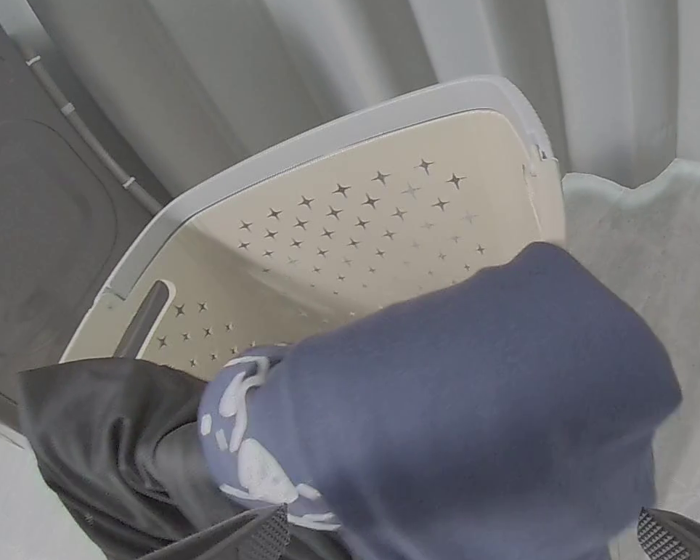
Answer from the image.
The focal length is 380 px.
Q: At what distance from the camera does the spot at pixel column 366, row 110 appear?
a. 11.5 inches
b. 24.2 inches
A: a
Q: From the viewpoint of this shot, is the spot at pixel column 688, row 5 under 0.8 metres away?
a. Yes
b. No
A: a
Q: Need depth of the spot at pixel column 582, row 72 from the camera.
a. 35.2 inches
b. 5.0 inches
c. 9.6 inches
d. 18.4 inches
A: d
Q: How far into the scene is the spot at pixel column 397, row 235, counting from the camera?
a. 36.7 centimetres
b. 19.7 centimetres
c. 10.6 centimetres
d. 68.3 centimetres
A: a
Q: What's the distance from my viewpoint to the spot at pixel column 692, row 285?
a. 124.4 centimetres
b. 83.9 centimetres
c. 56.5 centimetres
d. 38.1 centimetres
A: d
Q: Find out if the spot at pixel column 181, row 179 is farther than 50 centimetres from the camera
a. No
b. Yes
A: b
